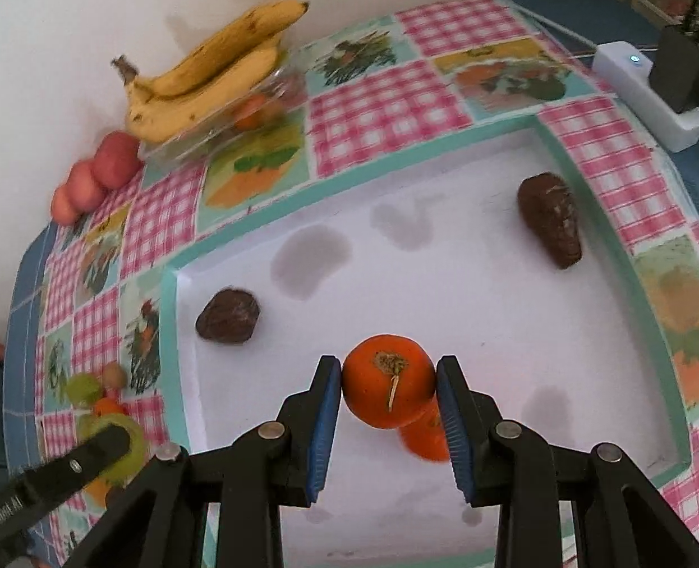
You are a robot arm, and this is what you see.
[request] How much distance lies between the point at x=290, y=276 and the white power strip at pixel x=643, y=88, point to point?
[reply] 31.8 cm.
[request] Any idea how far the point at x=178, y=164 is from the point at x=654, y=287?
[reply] 47.1 cm.
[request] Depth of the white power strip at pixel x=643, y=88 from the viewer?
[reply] 16.4 cm.
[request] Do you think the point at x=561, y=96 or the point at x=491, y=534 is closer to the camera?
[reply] The point at x=491, y=534.
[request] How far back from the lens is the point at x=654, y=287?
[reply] 14.9 cm.
